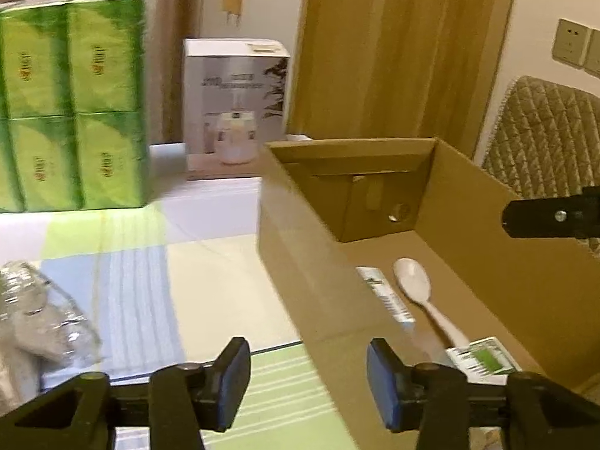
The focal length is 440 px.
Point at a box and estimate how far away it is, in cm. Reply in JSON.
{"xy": [235, 79], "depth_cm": 53.5}
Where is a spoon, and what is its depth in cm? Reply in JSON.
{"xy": [408, 271], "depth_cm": 46.1}
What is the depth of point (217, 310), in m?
0.403
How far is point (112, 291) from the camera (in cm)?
39.8
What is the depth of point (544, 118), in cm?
76.1
